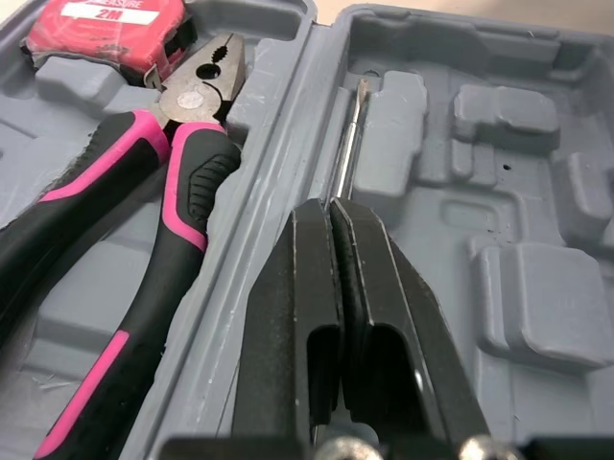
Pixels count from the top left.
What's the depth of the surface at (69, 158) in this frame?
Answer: around 12.8cm
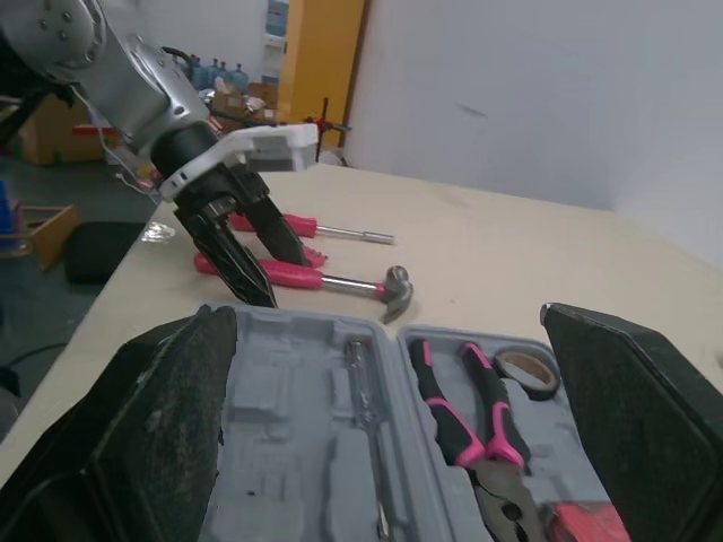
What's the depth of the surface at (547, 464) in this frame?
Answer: around 21.6cm
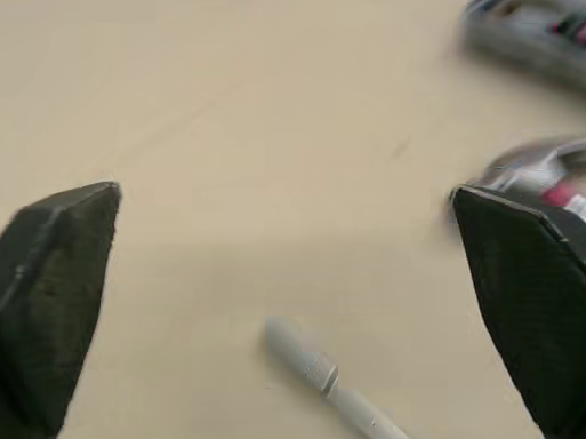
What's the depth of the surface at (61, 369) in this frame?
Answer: around 6.6cm
